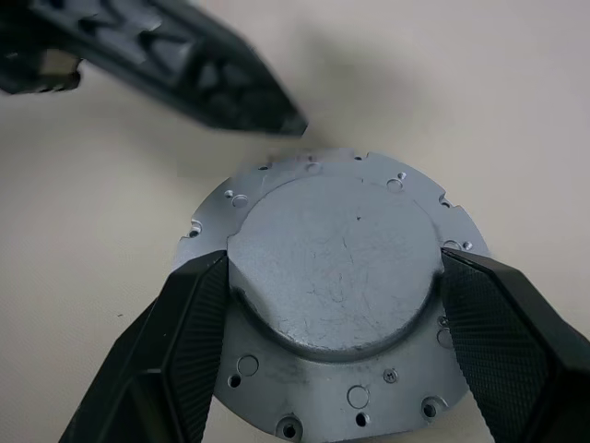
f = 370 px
> Does the spot at (334, 378) lie farther from the camera than the spot at (46, 77)? Answer yes or no.
No
> How far off is the spot at (546, 313) from whoever took this picture? (in millimeters)
65 millimetres
> Work out how far the spot at (382, 217) is from the camera's viewpoint. (in millimeters)
104 millimetres
> How far is it from the spot at (463, 264) over to the spot at (46, 77)? (in millimeters)
125 millimetres
> Say the depth of the spot at (412, 383). (in millimeters)
84 millimetres
> Guess how far the spot at (173, 53) is from the lens. (in millimeters)
87 millimetres
